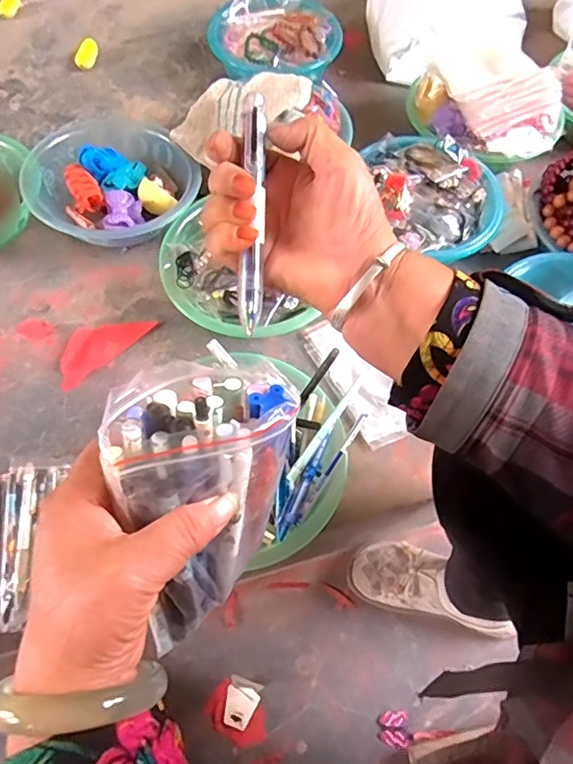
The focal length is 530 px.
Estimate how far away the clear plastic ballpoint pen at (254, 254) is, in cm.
30.7
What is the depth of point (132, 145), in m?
0.726
